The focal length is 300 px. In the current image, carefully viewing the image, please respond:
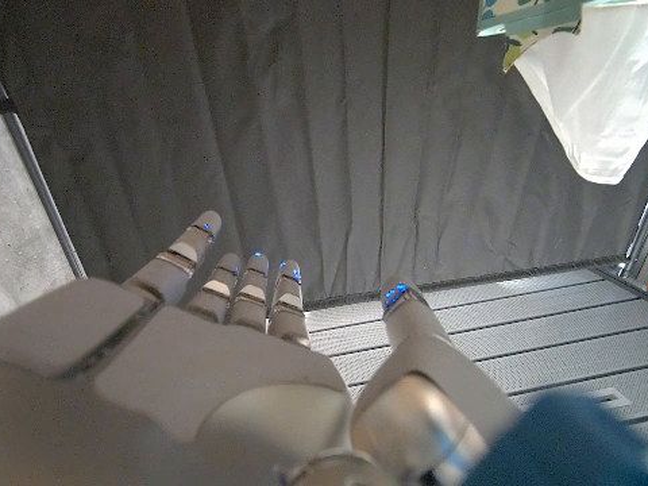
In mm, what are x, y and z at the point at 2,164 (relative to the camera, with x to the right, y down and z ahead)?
(-625, -142, 533)

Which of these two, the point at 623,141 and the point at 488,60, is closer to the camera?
the point at 623,141

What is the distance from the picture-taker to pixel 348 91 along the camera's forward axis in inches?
25.84

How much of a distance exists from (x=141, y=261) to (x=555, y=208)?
3.556 ft

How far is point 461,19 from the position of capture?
65.2cm

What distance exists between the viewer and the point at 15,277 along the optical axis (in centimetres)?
53.2

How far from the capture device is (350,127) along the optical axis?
2.248 ft

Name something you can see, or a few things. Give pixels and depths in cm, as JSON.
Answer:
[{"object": "dark curtain", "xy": [262, 122], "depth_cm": 64.1}, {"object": "tissue", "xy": [621, 93], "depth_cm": 15.5}]

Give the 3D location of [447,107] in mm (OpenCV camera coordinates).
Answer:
(270, -278, 713)

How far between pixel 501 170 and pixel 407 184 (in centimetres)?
24.1

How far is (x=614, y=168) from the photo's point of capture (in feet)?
0.547

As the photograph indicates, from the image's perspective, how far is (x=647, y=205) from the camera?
92.7cm

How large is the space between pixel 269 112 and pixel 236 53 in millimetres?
115

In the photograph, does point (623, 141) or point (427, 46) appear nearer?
point (623, 141)

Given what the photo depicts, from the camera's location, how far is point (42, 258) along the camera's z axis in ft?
1.966

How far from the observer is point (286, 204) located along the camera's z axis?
2.364ft

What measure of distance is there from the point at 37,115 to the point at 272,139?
1.515 ft

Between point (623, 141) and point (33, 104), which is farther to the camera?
point (33, 104)
